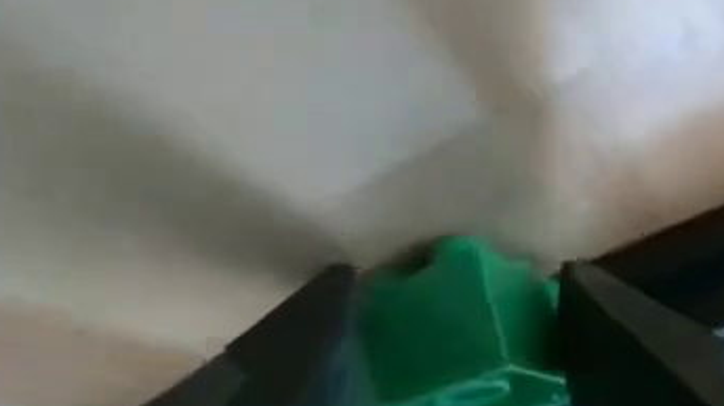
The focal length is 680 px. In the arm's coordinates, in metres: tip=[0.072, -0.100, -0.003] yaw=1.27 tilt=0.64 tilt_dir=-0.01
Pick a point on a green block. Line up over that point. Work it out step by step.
Green block: at (453, 339)
Going straight down, the gripper lands at: (449, 296)
Error right in the image ≈ -0.002 m
Error up in the image ≈ 0.004 m
Image right, in the arm's axes = (cos(yaw), sin(yaw)) = (cos(1.27), sin(1.27)) = (0.296, 0.955)
Image up, in the arm's axes = (-sin(yaw), cos(yaw)) = (-0.955, 0.296)
Move = error right * image right + error up * image up = -0.002 * (0.296, 0.955) + 0.004 * (-0.955, 0.296) = (-0.004, -0.001) m
Target = tip + move = (0.072, -0.100) + (-0.004, -0.001) = (0.068, -0.101) m
Length of the move = sqrt((-0.004)^2 + (-0.001)^2) = 0.004 m
Lined up already (within 0.02 m)? 0.004 < 0.02, so yes
